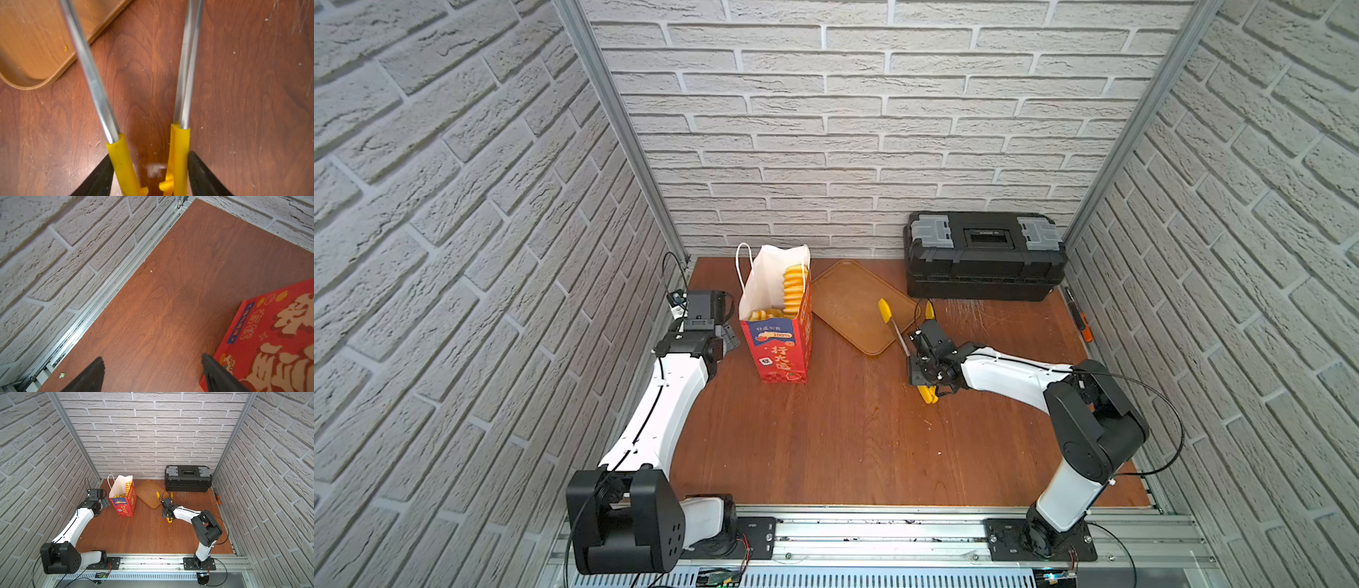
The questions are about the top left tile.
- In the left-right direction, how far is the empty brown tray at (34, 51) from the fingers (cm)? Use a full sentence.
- Compared with the fingertips, the empty brown tray at (34, 51) sits off to the side by 12.7 centimeters left.
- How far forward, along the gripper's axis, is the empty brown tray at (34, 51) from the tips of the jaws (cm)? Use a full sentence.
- The remaining forward travel before the fingers are even with the empty brown tray at (34, 51) is 6.2 centimeters.
